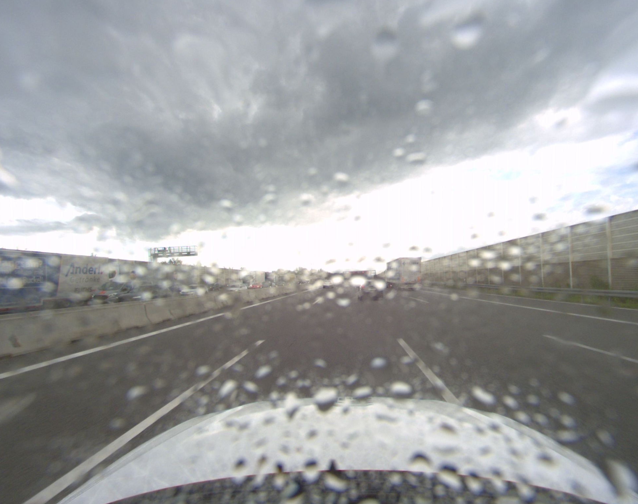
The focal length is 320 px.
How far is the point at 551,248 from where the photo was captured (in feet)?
94.0

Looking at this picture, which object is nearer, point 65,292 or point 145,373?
point 145,373

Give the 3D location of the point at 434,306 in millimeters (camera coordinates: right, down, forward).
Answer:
(6154, 2874, 16286)

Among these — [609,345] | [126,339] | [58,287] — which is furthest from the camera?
[58,287]

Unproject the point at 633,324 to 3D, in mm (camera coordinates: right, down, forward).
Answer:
(9559, 2155, 8860)

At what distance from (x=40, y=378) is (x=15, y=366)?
1.39 metres

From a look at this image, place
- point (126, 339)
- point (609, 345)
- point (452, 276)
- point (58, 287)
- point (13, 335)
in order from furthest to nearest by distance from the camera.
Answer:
point (452, 276)
point (58, 287)
point (126, 339)
point (13, 335)
point (609, 345)

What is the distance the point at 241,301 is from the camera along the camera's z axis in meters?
21.4

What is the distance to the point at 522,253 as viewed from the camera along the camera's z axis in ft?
110

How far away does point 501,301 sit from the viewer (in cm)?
1903

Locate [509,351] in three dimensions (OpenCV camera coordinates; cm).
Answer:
(376, 194, 590)

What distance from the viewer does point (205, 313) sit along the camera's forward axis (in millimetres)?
15783

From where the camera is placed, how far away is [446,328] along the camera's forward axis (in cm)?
896

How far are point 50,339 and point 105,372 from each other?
11.8ft

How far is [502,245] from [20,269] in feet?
147

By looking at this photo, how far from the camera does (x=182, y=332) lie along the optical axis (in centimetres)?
981

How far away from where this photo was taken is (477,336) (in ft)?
25.0

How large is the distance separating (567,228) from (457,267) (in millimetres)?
28532

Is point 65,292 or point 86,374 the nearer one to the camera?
point 86,374

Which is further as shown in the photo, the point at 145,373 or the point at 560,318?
the point at 560,318

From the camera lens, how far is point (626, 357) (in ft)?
17.2

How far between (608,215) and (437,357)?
25.1m

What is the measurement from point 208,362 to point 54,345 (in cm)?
459
